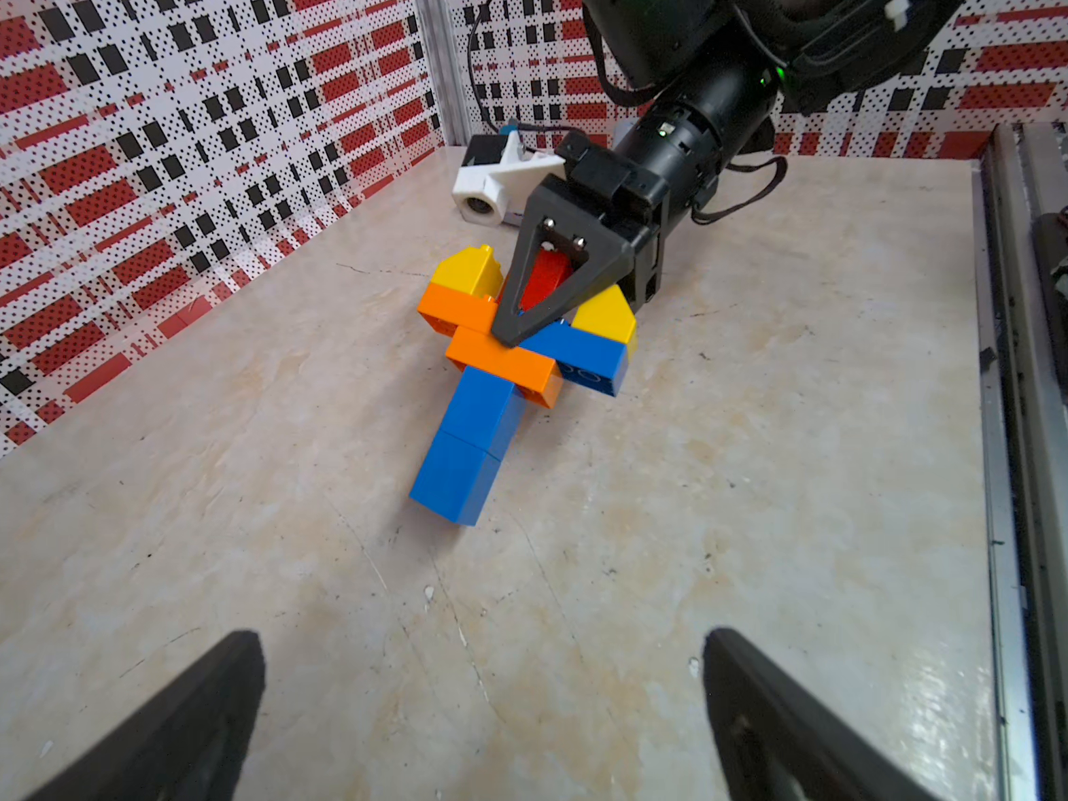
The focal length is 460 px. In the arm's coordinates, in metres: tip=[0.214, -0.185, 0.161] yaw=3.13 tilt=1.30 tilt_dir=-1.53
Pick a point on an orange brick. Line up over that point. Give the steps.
Orange brick: at (450, 309)
Spot straight below the gripper: (546, 794)
Gap right in the picture ≈ -0.025 m
Gap up in the picture ≈ 0.199 m
Picture right, in the arm's axes = (cos(yaw), sin(yaw)) = (cos(3.13), sin(3.13)) = (-1.000, 0.012)
Picture up, in the arm's axes = (-sin(yaw), cos(yaw)) = (-0.012, -1.000)
Move = gap right * picture right + gap up * picture up = -0.025 * (-1.000, 0.012) + 0.199 * (-0.012, -1.000) = (0.023, -0.199) m
Target = tip + move = (0.214, -0.185) + (0.023, -0.199) = (0.237, -0.384) m
Length of the move = sqrt(0.023^2 + (-0.199)^2) = 0.200 m
Lined up before moving (within 0.02 m)? 0.200 >= 0.02, so no
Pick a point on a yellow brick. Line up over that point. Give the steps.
Yellow brick: at (604, 315)
Spot straight below the gripper: (546, 794)
Gap right in the picture ≈ 0.059 m
Gap up in the picture ≈ 0.171 m
Picture right, in the arm's axes = (cos(yaw), sin(yaw)) = (cos(3.13), sin(3.13)) = (-1.000, 0.012)
Picture up, in the arm's axes = (-sin(yaw), cos(yaw)) = (-0.012, -1.000)
Move = gap right * picture right + gap up * picture up = 0.059 * (-1.000, 0.012) + 0.171 * (-0.012, -1.000) = (-0.061, -0.170) m
Target = tip + move = (0.214, -0.185) + (-0.061, -0.170) = (0.153, -0.355) m
Length of the move = sqrt((-0.061)^2 + (-0.170)^2) = 0.181 m
Lined up before moving (within 0.02 m)? 0.181 >= 0.02, so no
